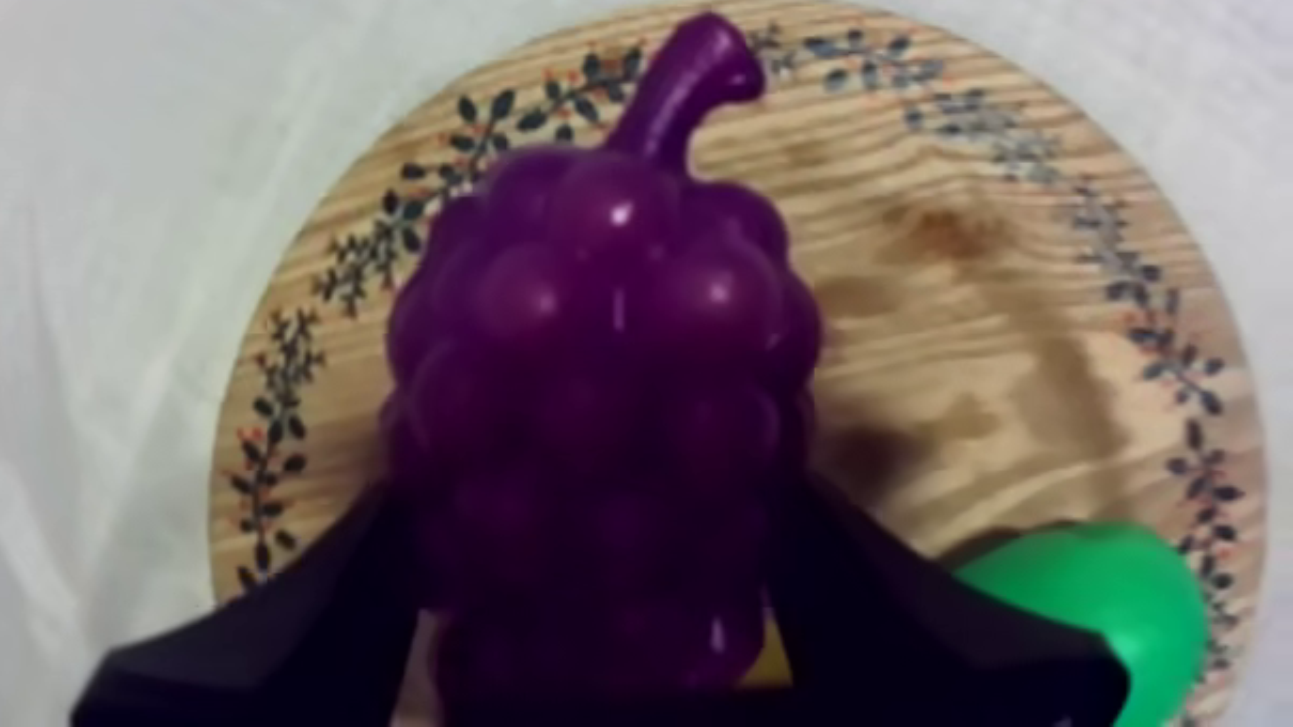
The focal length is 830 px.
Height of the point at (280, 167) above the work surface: 0 inches
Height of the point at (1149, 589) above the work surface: 2 inches
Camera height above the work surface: 9 inches
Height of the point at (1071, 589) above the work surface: 2 inches
